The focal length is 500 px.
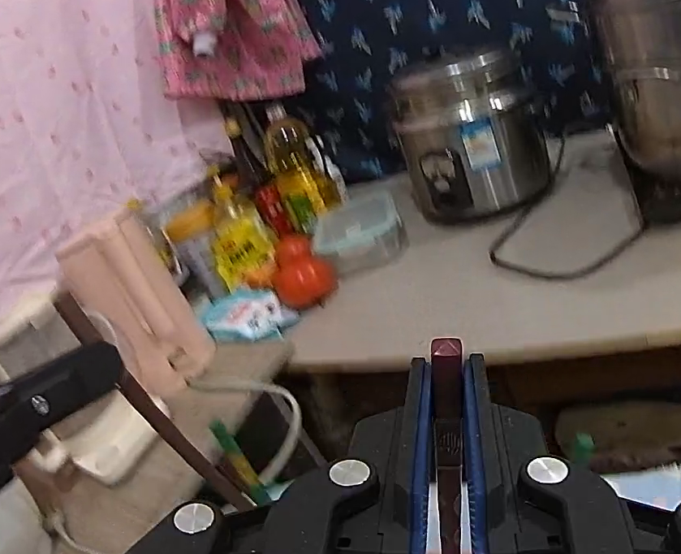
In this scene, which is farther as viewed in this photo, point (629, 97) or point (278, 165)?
point (278, 165)

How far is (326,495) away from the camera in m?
0.072

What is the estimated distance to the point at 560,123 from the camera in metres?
0.953

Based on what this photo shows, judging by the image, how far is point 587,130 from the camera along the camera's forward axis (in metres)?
0.942

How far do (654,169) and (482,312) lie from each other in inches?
12.47

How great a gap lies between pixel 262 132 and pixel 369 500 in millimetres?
1105

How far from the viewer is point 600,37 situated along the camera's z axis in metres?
0.545

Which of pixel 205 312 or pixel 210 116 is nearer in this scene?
pixel 205 312

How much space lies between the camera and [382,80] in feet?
3.418

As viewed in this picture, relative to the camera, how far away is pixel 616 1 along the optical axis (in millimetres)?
480

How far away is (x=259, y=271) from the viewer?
0.870m

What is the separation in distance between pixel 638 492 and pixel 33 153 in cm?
96.6

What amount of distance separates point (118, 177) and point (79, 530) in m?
0.666

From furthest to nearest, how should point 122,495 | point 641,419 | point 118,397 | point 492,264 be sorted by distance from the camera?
point 641,419 → point 492,264 → point 118,397 → point 122,495

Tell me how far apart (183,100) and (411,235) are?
597mm

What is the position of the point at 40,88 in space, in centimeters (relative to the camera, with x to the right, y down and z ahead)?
(-56.6, -31.9, 75.4)

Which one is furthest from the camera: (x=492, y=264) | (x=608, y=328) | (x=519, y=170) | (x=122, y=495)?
(x=519, y=170)

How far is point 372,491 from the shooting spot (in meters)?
0.075

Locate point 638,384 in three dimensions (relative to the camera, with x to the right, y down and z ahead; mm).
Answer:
(401, 156, 594)

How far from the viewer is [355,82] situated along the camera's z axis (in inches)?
42.29

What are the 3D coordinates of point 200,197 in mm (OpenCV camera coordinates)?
(-319, -171, 1092)

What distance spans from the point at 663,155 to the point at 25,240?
98.3 centimetres

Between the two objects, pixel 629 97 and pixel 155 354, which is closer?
pixel 629 97
